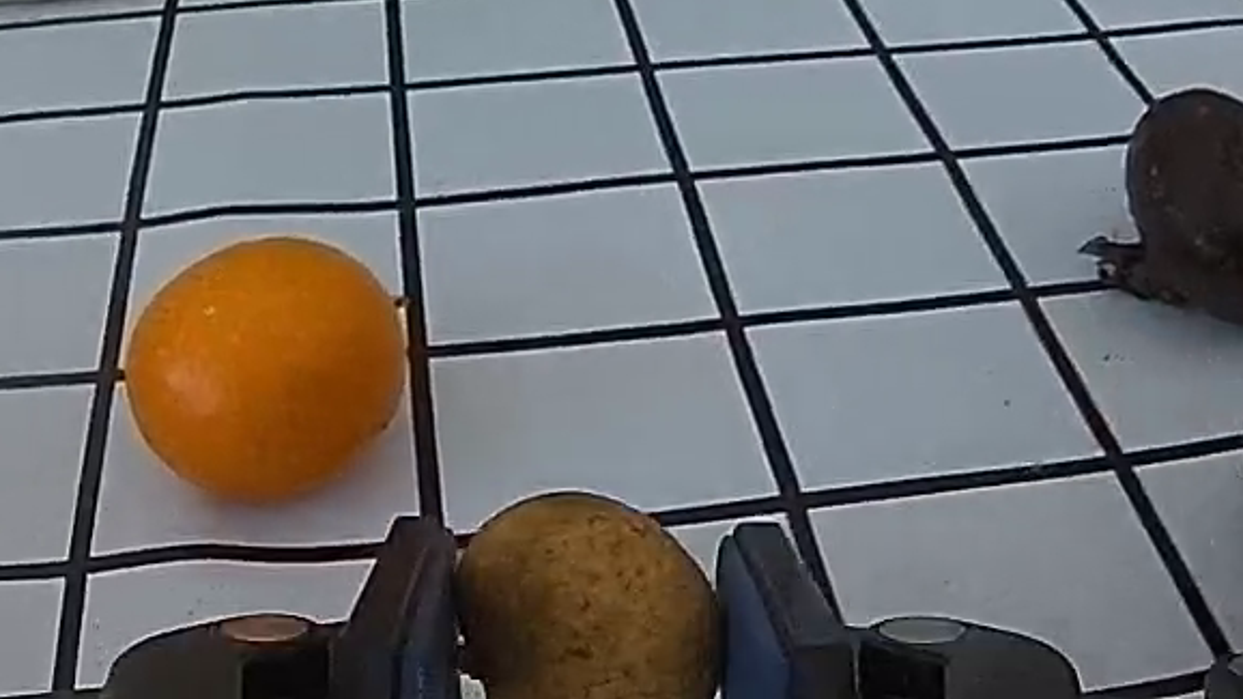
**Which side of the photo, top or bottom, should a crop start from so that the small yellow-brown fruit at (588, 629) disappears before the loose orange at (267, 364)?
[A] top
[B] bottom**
B

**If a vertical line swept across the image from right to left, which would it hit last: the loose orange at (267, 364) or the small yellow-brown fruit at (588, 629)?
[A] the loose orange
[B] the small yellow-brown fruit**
A

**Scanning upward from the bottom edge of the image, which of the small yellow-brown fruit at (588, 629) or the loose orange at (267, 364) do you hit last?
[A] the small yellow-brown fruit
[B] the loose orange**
B

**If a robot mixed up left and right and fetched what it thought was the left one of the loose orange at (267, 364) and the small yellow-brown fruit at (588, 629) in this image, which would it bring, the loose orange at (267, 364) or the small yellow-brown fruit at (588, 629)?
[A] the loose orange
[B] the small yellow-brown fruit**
B

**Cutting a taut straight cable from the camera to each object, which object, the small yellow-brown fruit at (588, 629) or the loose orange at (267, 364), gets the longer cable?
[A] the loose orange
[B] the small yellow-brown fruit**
A

